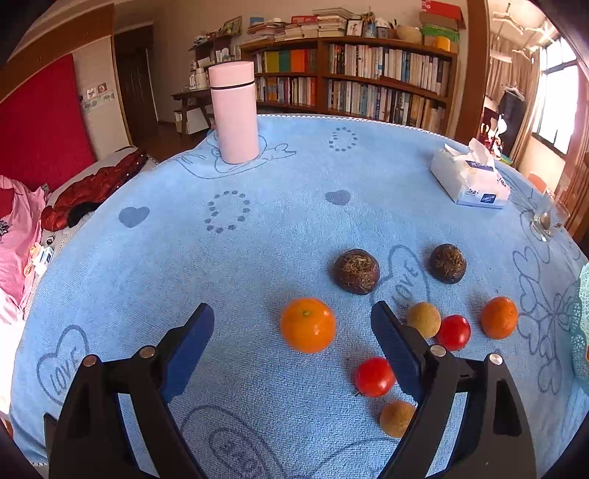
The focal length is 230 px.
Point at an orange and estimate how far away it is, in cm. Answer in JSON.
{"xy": [307, 325], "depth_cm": 12.5}
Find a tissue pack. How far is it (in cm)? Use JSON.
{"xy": [471, 181], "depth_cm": 23.2}
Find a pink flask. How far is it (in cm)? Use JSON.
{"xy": [234, 112], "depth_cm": 27.3}
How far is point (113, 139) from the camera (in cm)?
220.1
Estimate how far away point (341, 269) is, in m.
0.17
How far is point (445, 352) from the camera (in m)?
0.07
